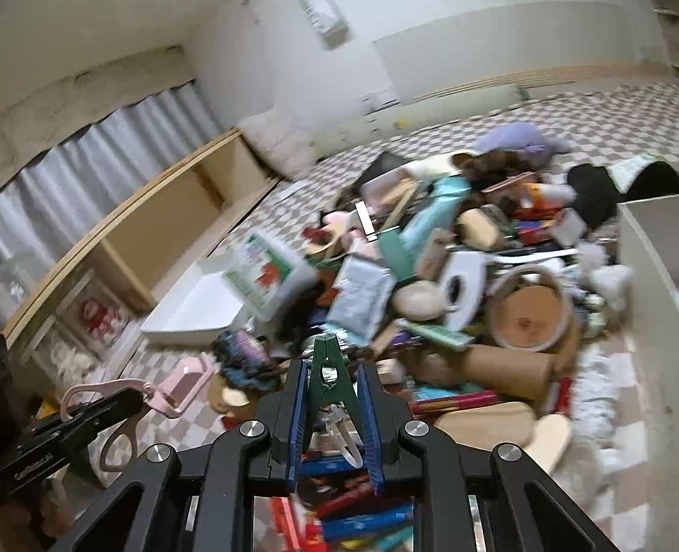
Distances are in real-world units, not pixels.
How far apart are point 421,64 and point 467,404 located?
49.27 inches

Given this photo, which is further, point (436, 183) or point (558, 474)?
point (436, 183)

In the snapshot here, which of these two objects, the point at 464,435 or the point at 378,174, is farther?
the point at 378,174

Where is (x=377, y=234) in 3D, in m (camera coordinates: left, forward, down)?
(-0.045, 0.364, -0.049)

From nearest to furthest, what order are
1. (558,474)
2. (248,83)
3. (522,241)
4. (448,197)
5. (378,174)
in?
(558,474) < (448,197) < (522,241) < (378,174) < (248,83)

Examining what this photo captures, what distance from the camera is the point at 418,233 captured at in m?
0.339

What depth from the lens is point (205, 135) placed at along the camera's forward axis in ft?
4.284

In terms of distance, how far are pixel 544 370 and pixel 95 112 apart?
1452 mm

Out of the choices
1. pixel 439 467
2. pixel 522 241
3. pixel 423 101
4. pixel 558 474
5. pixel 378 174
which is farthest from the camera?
pixel 423 101

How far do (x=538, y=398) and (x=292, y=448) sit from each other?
233 mm

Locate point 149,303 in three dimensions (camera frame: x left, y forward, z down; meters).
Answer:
(0.507, 0.714, 0.067)

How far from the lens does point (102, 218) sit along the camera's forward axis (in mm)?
844

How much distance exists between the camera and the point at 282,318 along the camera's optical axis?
391 millimetres

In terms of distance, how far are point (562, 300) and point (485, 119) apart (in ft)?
2.914

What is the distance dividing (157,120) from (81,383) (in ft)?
3.608

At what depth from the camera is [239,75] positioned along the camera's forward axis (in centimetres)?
120.8

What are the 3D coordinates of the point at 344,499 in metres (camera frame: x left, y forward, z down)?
(-0.005, 0.207, 0.184)

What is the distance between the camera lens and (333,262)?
400 mm

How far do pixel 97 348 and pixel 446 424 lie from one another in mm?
844

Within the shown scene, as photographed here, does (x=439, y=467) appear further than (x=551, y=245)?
No

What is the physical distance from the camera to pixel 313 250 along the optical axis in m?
0.430

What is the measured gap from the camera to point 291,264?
0.361 m

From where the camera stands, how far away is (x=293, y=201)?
973mm
